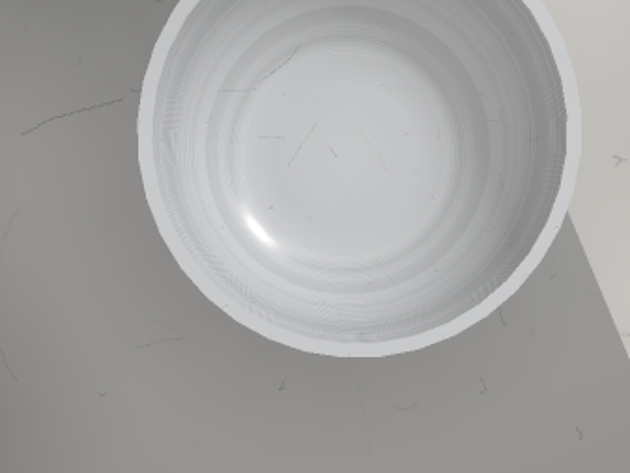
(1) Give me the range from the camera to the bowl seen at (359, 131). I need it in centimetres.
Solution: 18.0 centimeters
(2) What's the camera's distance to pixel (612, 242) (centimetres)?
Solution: 18.9 centimeters
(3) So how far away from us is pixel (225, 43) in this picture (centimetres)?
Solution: 16.8 centimeters
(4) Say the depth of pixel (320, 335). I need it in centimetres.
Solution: 15.4 centimeters
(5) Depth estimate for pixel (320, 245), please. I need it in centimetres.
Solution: 17.8 centimeters
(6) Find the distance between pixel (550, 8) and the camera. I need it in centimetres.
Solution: 19.0 centimeters
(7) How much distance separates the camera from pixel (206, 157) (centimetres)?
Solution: 17.0 centimeters
